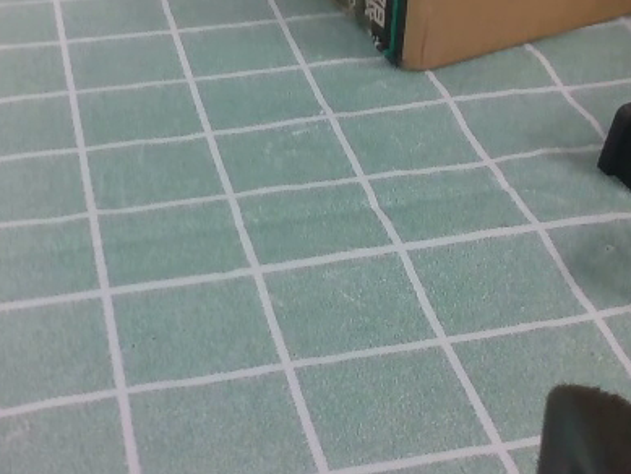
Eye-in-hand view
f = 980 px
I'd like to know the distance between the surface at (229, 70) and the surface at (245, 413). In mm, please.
~179 mm
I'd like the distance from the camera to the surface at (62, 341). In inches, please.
That's 11.3 in.
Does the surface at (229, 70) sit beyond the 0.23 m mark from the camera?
Yes
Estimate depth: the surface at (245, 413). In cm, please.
Its depth is about 27.1 cm.
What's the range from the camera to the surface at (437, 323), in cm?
Maybe 30.2 cm.
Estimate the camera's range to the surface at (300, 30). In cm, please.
43.2 cm.
